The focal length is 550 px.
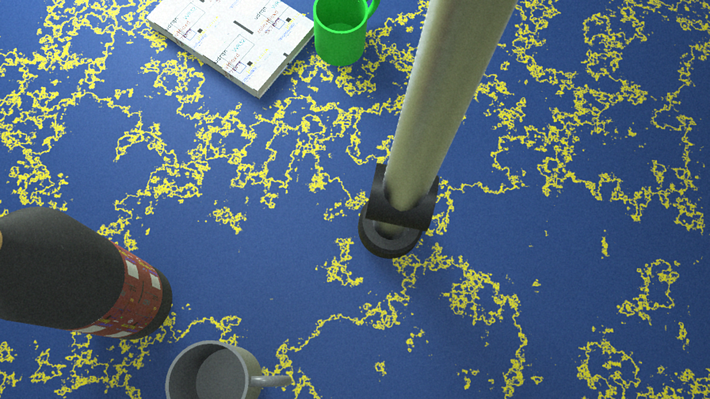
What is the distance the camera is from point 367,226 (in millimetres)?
639

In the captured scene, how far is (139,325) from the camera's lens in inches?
22.48

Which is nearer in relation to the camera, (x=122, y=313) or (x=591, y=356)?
(x=122, y=313)

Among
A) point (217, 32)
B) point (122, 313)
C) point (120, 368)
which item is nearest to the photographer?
point (122, 313)

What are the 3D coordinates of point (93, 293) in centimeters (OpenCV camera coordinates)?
(-20.8, 7.5, 43.7)

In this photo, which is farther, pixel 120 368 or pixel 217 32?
pixel 217 32

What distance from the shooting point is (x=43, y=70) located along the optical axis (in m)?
0.720

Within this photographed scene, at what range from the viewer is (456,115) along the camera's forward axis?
372 millimetres

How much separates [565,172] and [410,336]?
0.957ft

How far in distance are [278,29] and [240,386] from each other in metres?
0.450

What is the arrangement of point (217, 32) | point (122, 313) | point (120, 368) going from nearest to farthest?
point (122, 313), point (120, 368), point (217, 32)

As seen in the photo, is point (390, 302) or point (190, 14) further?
point (190, 14)

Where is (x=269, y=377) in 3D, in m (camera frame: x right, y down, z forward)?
(-0.083, 0.171, 0.528)

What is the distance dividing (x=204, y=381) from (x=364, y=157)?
1.072 feet

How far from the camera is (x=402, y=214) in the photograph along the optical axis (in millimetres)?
531

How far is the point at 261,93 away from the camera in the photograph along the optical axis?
719mm

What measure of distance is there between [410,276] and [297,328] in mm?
147

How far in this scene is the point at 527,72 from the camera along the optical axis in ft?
2.462

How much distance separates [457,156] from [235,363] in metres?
0.370

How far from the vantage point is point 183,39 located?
2.357 ft

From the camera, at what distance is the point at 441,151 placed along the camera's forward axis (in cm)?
42.1

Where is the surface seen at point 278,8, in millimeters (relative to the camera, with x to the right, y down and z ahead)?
(-103, -257, 739)

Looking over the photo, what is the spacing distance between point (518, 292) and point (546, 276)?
41mm
